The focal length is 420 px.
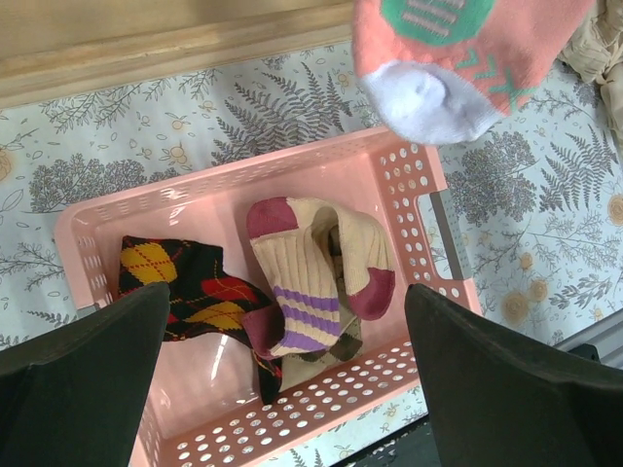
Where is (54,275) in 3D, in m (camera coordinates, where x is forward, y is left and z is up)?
(0.323, 0.205, -0.034)

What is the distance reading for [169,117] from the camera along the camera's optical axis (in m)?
0.362

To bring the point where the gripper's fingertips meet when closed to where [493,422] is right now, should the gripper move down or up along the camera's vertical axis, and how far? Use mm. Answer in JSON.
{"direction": "down", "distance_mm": 19}

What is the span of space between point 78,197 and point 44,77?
9.3 cm

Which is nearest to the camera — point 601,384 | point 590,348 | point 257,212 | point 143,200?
point 601,384

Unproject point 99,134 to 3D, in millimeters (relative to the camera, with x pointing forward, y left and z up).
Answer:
(340, 177, 82)

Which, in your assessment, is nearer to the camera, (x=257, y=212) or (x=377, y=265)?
(x=257, y=212)

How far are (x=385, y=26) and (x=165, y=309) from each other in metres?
0.152

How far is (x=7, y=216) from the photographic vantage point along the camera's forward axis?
1.027 ft

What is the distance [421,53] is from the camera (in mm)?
189

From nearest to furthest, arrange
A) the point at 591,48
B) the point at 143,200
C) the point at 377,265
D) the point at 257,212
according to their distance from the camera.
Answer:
the point at 143,200
the point at 257,212
the point at 377,265
the point at 591,48

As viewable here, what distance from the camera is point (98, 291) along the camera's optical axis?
281mm

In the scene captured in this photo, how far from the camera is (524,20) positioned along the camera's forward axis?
170 mm

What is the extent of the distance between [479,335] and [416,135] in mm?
124

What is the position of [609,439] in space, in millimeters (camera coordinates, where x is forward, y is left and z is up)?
(57, -40, -28)

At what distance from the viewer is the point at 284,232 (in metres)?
0.366

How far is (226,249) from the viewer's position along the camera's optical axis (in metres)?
0.370

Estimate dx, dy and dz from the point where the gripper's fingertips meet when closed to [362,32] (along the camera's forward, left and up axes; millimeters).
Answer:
(40, -31, 111)

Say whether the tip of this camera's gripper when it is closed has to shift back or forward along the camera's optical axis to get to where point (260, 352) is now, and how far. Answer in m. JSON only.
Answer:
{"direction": "forward", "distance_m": 0.152}

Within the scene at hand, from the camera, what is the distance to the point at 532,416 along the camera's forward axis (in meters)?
0.073

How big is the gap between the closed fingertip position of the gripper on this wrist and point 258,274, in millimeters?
234

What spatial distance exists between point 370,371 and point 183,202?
0.222 meters

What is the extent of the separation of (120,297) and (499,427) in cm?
27.9

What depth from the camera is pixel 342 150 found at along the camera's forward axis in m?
0.370

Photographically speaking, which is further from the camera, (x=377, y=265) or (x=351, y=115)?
(x=351, y=115)

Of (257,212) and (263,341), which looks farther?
(257,212)

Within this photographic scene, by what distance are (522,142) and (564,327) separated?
232 mm
